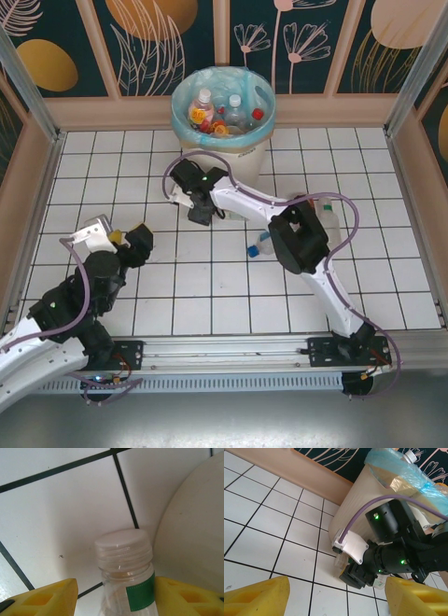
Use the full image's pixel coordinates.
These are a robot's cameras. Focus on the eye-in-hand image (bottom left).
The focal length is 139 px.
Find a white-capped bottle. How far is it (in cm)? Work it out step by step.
Pixel: (123, 549)
Endpoints: (101, 574), (154, 571)
Size in pixels = √((154 - 101)² + (574 - 571)²) = 53 px
Physical size ≈ 3.8 cm
Distance from the camera = focal length · physical size / size in pixels = 139 · 3.8 / 53 = 10.0 cm
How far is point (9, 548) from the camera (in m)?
0.10
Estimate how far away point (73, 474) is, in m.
0.10
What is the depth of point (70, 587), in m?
0.08
